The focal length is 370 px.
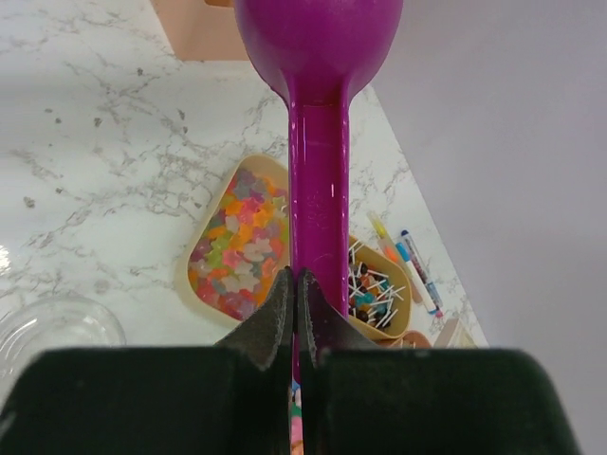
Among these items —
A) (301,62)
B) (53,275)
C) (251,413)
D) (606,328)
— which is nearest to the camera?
(251,413)

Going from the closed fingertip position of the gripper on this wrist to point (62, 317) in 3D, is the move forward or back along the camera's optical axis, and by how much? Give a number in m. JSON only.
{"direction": "forward", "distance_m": 0.154}

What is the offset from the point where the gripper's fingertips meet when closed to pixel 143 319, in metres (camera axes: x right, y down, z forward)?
(-0.143, 0.063, 0.190)

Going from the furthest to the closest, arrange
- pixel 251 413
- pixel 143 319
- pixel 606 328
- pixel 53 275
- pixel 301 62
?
pixel 606 328, pixel 143 319, pixel 53 275, pixel 301 62, pixel 251 413

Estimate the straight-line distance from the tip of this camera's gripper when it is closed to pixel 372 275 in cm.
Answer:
37.8

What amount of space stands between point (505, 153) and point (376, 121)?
21.6cm

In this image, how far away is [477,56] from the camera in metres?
0.54

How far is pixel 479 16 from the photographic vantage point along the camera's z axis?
52.7 centimetres

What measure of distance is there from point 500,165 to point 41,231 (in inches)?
23.18

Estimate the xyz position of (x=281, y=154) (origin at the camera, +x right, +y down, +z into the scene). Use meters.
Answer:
(-0.028, -0.099, 0.501)

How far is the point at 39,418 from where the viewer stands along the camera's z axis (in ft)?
0.10

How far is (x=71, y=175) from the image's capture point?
340 millimetres

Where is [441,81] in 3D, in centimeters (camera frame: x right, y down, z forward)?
(22.5, -23.6, 59.3)

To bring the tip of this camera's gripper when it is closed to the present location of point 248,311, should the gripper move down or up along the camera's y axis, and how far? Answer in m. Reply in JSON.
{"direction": "down", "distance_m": 0.064}

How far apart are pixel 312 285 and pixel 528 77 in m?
0.54

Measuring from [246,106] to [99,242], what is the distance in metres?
0.26

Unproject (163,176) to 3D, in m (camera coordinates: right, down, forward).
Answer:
(-0.147, -0.055, 0.393)

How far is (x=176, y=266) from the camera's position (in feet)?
1.19

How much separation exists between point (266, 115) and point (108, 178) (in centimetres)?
22.9

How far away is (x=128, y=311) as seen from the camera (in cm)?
33.4

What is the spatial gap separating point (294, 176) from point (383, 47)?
5.3cm

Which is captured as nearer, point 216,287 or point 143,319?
point 143,319

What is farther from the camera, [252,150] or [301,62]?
[252,150]

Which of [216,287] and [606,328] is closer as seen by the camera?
[216,287]

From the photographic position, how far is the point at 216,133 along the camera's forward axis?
0.45 meters

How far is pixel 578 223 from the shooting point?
19.98 inches

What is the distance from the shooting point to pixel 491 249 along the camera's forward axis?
1.984 feet
